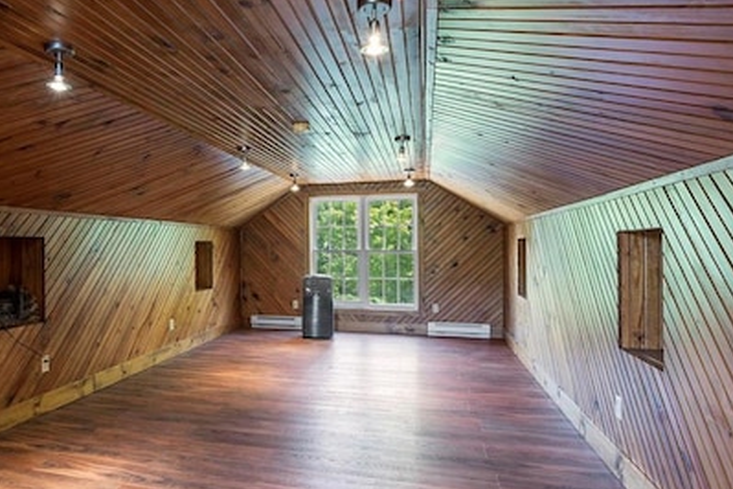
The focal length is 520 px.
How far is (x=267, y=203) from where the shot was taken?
8499 millimetres

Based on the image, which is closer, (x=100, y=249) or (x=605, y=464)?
(x=605, y=464)

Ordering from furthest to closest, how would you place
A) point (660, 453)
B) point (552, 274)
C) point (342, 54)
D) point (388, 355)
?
point (388, 355)
point (552, 274)
point (660, 453)
point (342, 54)

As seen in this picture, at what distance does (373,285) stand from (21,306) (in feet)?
18.7

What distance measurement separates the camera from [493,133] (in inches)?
142

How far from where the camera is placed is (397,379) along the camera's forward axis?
5.73 meters

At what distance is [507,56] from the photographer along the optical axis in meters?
2.28

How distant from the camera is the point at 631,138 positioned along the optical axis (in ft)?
8.79

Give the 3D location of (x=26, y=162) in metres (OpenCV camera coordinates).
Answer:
(-2.31, -0.56, 3.22)

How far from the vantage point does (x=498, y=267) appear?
8.60 m

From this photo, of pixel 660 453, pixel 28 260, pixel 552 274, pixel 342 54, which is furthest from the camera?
pixel 552 274

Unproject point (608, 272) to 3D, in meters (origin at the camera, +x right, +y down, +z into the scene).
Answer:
(1.60, 0.20, 3.87)

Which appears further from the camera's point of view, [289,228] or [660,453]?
[289,228]

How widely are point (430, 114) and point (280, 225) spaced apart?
5672mm

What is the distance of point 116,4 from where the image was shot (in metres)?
1.81

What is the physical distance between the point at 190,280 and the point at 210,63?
5.23 meters

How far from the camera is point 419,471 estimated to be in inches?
134

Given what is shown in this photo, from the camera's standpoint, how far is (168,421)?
4.08 m

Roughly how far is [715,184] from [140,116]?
311cm

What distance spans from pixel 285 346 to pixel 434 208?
332 cm

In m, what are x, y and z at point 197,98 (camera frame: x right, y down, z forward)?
(-1.02, -0.87, 3.01)

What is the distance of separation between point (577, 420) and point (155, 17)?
4112 mm

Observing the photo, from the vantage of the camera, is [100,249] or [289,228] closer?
[100,249]
